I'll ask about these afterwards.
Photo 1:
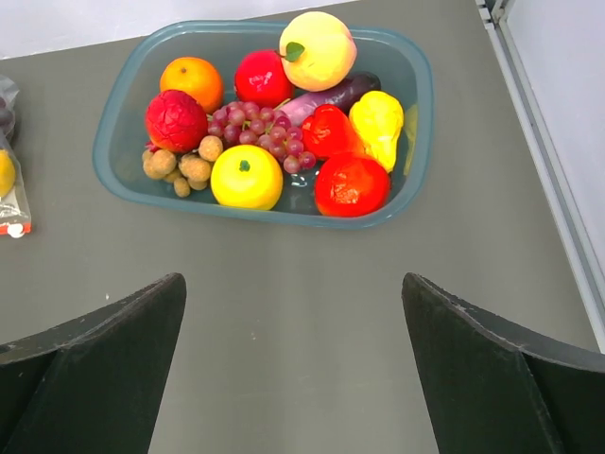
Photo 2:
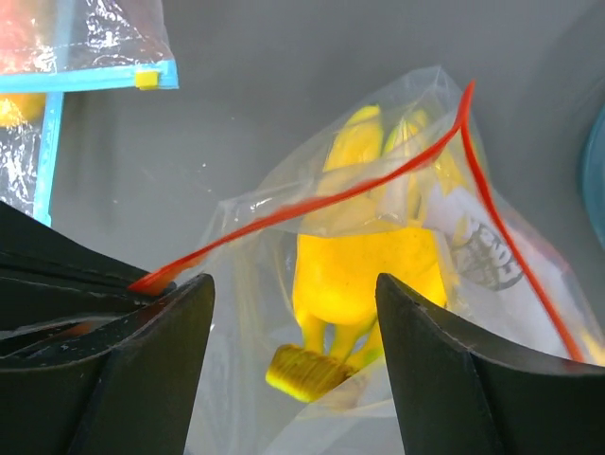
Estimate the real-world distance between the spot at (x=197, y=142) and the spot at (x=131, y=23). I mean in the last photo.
9.8 cm

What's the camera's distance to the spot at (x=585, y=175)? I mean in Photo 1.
41.2 cm

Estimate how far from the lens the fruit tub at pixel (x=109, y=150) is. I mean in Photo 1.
40.9 cm

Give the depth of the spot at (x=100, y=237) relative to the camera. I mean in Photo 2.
34.0 cm

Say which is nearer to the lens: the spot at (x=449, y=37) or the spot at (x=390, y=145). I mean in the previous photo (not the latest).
The spot at (x=390, y=145)

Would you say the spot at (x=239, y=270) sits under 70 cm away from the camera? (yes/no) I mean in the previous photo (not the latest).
Yes

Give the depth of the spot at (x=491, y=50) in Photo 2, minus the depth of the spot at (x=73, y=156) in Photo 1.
-25.0 cm

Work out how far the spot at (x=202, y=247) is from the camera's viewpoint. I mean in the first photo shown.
43.9 cm

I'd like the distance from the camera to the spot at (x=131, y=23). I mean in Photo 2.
22.7 cm

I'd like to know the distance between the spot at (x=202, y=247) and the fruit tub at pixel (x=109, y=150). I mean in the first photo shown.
14.8 cm

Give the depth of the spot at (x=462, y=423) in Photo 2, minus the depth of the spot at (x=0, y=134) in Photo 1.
-41.3 cm

